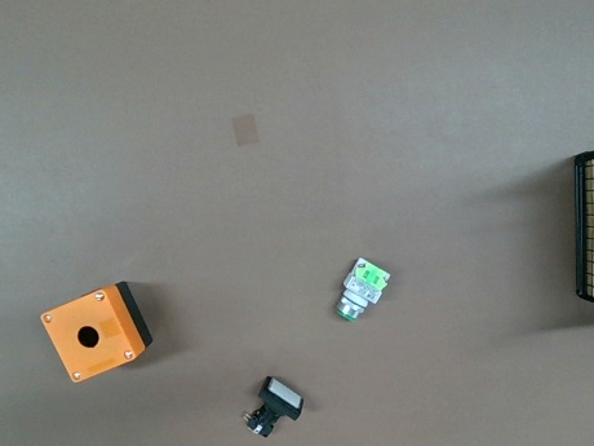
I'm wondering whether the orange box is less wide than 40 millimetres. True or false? False
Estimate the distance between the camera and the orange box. Approx. 500 millimetres
